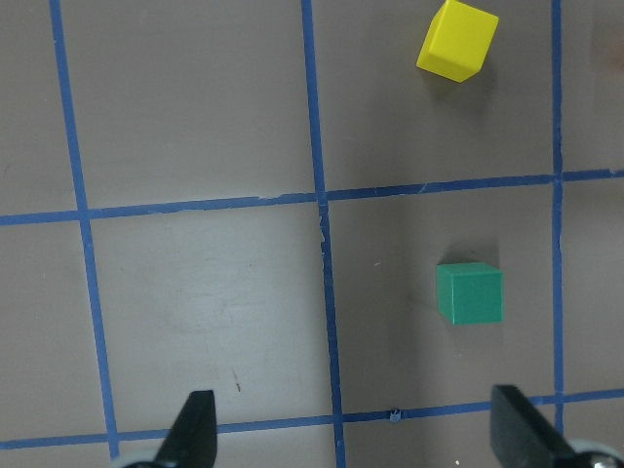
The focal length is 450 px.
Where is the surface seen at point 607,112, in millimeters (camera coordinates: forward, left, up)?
(456, -297, 125)

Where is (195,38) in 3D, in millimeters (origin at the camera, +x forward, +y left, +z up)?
(438, 115, 191)

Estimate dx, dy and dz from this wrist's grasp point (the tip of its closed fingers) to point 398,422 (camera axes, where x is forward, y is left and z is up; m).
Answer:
(0.331, -0.078, -0.146)

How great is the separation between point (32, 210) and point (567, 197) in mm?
545

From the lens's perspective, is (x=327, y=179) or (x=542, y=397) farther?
(x=542, y=397)

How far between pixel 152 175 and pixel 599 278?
0.475m

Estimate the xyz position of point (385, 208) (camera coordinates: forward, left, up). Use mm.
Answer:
(462, -73, 28)

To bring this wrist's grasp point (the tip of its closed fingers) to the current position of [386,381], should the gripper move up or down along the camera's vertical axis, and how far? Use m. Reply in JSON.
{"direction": "down", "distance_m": 0.099}

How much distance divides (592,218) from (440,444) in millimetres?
290

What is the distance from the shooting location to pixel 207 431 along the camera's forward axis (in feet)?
0.441

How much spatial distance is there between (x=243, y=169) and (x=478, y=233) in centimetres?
25.0

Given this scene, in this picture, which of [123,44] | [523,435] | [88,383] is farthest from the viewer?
[88,383]

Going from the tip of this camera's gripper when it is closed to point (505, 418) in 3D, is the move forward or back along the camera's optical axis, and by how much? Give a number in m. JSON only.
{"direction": "back", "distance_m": 0.027}

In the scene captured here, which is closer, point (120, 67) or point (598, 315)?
point (120, 67)

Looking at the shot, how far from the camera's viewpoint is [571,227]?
46.9 centimetres

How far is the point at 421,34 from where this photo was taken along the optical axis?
0.442m

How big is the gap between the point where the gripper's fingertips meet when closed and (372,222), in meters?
0.316

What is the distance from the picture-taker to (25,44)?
43.5cm

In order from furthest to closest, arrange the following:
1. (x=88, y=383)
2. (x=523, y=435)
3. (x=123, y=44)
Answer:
(x=88, y=383), (x=123, y=44), (x=523, y=435)

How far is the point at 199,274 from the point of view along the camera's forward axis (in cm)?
46.6

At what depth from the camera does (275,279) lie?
1.538 feet

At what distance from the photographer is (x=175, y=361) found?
0.477 m

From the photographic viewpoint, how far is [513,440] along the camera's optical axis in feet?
0.421

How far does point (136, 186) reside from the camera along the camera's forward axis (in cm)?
45.4

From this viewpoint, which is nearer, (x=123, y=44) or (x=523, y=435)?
(x=523, y=435)

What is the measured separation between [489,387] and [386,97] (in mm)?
327

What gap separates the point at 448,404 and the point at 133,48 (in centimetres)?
48.8
